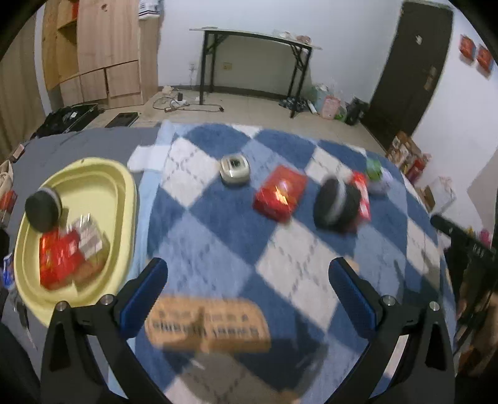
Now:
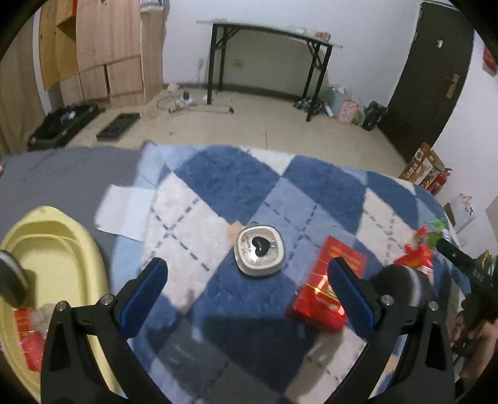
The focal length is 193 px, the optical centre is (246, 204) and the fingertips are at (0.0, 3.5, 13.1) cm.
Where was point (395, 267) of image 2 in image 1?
[328, 181]
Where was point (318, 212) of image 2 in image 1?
[275, 156]
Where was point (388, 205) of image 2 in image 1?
[335, 157]
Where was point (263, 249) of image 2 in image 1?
[235, 165]
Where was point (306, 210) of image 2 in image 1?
[267, 155]
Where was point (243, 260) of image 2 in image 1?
[223, 171]
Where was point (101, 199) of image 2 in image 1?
[131, 153]
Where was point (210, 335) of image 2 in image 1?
[202, 221]
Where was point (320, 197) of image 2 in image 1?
[278, 149]
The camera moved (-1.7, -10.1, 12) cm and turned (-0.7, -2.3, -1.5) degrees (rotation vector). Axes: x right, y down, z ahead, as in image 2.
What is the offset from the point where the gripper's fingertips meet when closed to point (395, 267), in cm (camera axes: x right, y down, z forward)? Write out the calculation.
In image 1: (328, 181)
Lens distortion: too large to triangulate
Depth ~ 14.1 cm
Right of the camera ~ 14.7 cm
Down from the camera ~ 6.2 cm
Offset = (right, down, depth) - fingertips = (14.7, 6.2, 14.1) - (0.0, 3.5, 13.1) = (14.7, 2.7, 1.0) cm
Between the fingers? no
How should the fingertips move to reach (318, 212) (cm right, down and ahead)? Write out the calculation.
In image 1: (275, 156)
Lens distortion: small
Corrected for the turn = (275, 156) rotated by (0.7, 2.3, 1.5) degrees = (284, 154)
Shift in y = 154 - 212 = -58 px
Pixels from centre = 154 - 204 = -50 px
Depth = (focal length * move down - pixels from centre * move ahead) / shift = (193 * (-10.1) - (-50) * 12) / (-58) = (-1949.3 - (-600)) / (-58) = -1349.3 / (-58) = 23.3 cm
Right of the camera ~ 9.1 cm
Down from the camera ~ 0.9 cm
Offset = (right, down, depth) - fingertips = (9.1, 0.9, 23.3) - (0.0, 3.5, 13.1) = (9.1, -2.6, 10.2) cm
Between the fingers? no
